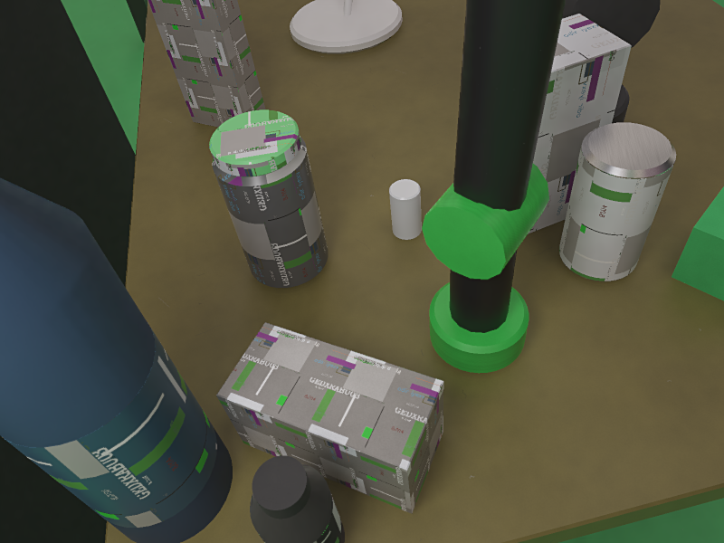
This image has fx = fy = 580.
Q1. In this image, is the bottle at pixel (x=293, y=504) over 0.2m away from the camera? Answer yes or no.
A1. yes

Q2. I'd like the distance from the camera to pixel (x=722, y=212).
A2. about 0.463m

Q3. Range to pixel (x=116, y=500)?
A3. about 0.331m

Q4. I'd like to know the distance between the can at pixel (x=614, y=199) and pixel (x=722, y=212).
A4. about 0.104m

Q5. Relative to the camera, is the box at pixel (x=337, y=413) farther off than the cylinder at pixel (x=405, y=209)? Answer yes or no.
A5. no

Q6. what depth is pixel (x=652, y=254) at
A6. about 0.519m

